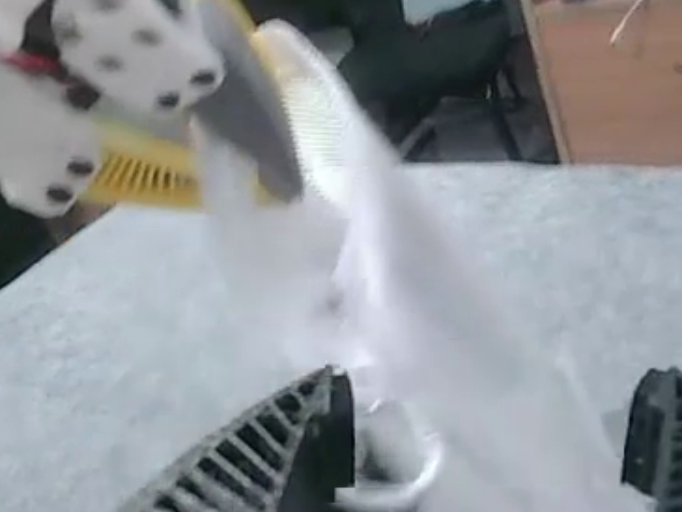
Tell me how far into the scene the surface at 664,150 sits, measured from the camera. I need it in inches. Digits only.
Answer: 52
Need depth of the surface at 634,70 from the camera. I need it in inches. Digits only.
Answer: 51
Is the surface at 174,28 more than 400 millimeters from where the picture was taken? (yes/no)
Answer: no
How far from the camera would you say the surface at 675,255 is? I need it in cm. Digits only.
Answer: 42
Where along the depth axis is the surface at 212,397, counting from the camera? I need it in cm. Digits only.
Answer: 47
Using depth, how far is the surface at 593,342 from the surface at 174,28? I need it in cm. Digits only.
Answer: 28
